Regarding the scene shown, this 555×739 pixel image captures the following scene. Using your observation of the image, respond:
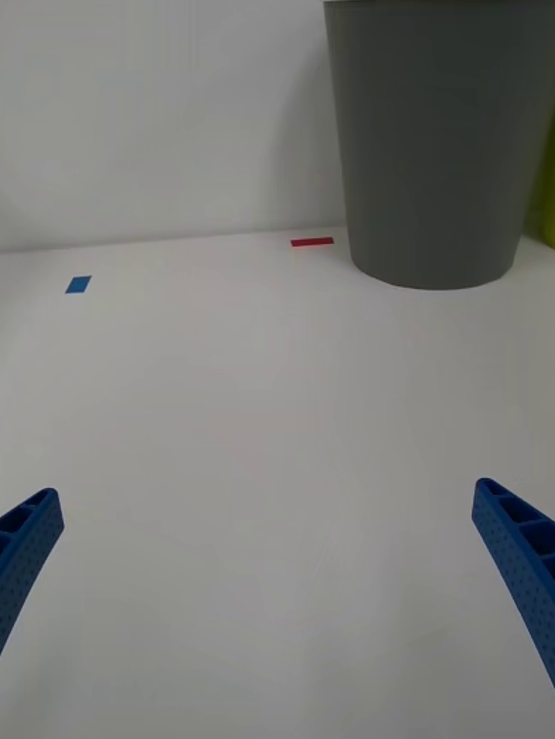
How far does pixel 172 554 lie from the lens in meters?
0.28

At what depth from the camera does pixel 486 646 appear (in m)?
0.23

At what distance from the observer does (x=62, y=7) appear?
0.49 meters

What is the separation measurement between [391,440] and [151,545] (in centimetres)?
15.1

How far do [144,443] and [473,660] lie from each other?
215 mm

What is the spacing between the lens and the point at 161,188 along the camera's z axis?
59.1 cm

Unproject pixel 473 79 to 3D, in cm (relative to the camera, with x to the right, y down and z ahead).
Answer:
(13.7, -20.3, 37.7)

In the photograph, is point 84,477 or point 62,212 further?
point 62,212

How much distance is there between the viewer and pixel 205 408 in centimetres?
37.5

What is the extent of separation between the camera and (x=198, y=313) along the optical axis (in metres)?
0.48

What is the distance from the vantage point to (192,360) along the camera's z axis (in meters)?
0.43

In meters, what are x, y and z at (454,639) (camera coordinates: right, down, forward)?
(0.073, 0.112, 0.236)

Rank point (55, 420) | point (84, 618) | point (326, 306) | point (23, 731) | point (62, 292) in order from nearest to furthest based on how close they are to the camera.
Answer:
1. point (23, 731)
2. point (84, 618)
3. point (55, 420)
4. point (326, 306)
5. point (62, 292)

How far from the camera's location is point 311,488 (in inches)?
12.20

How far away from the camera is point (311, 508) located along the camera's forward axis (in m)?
0.30

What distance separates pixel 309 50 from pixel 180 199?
201 millimetres

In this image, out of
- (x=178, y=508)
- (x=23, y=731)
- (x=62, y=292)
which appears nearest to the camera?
(x=23, y=731)

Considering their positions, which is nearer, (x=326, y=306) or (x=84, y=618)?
(x=84, y=618)

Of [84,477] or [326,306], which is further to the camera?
[326,306]

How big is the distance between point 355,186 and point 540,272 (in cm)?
18.9

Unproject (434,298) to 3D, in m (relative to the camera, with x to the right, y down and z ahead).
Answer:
(0.136, -0.062, 0.481)

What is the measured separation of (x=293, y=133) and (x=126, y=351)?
0.30 meters

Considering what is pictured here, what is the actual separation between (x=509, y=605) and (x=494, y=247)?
12.70 inches
